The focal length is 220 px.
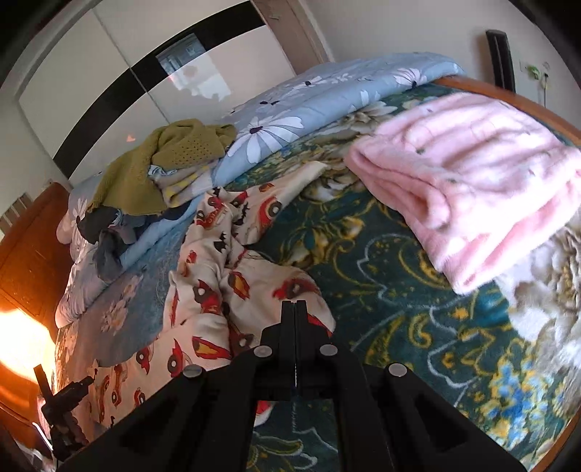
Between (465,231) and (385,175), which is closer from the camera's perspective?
(465,231)

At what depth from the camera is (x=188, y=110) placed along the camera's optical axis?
1.328 m

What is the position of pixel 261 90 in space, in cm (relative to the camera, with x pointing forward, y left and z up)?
(141.9, 21.7, 124.9)

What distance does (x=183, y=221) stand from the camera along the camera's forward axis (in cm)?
48.2

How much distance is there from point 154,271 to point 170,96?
1.555 meters

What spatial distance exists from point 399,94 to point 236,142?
44.9 centimetres

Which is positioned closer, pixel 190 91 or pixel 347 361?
pixel 347 361

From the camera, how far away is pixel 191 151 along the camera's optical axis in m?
0.408

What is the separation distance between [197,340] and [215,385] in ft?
0.509

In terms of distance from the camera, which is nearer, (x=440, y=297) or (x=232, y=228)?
(x=440, y=297)

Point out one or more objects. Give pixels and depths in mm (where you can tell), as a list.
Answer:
- wooden headboard [25, 254]
- folded pink fleece [472, 181]: 122 mm

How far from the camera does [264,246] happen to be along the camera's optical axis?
295 millimetres

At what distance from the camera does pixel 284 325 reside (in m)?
0.100

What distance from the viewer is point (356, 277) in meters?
0.205

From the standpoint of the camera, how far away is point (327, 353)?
7.7 cm

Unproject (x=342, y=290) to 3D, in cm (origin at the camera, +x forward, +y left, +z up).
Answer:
(20.4, -5.0, -3.9)

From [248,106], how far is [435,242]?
1.166 meters

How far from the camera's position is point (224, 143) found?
0.460 metres
